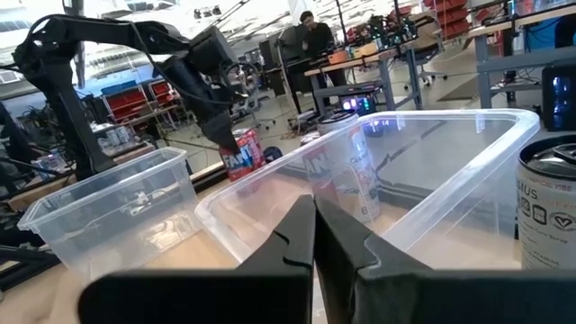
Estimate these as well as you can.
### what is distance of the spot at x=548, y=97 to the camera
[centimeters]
248.2 centimeters.

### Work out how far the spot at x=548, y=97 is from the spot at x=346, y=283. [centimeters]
334.0 centimeters.

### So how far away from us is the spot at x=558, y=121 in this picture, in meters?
2.437 meters.

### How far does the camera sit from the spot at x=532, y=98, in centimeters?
313.5 centimeters.

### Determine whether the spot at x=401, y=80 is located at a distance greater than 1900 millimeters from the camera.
Yep.

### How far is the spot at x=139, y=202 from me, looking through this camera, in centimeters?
48.5 centimeters.

